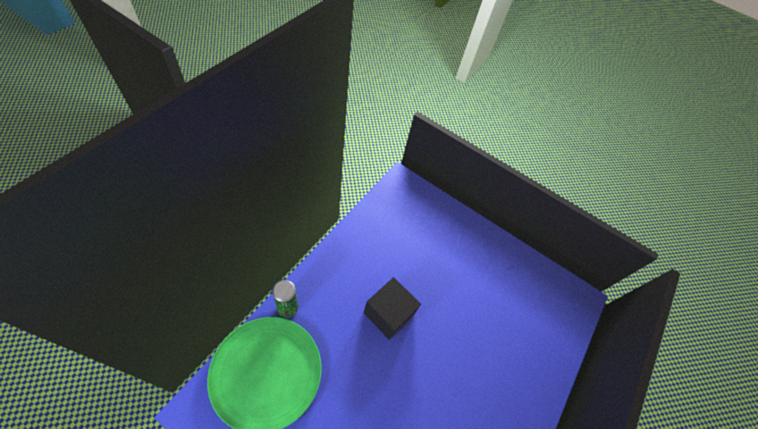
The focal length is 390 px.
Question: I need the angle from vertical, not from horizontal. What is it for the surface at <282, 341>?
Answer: 90°

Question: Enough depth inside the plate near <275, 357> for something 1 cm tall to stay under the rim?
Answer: Yes

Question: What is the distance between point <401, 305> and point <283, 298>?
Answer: 28 cm

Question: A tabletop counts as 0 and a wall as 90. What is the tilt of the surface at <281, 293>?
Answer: 1°

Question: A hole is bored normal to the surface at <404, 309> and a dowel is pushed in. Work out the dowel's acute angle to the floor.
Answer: 90°

